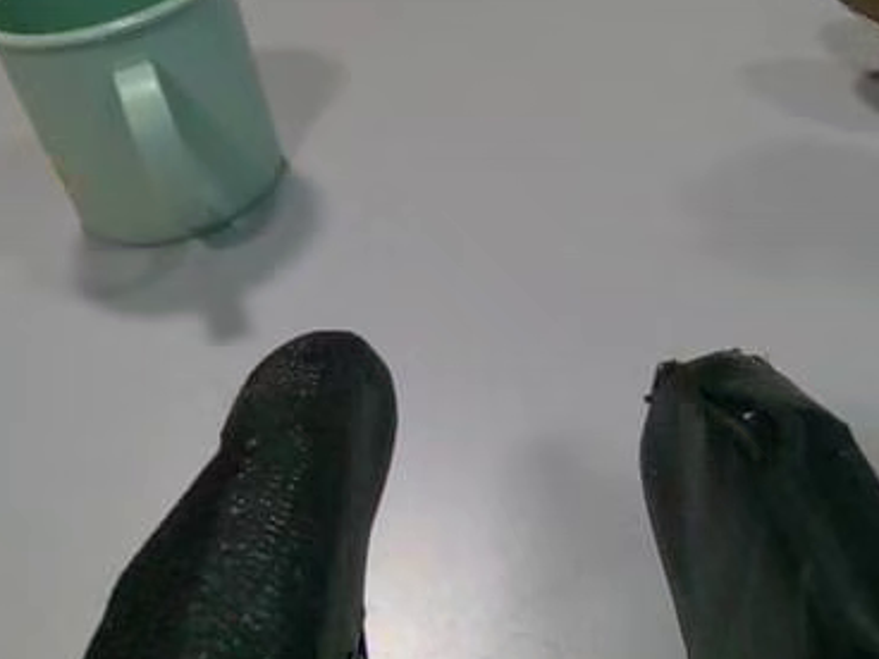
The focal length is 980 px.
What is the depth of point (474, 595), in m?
0.215
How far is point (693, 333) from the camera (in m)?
0.265
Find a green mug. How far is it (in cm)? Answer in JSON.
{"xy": [123, 46], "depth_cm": 28.1}
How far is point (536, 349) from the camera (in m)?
0.270
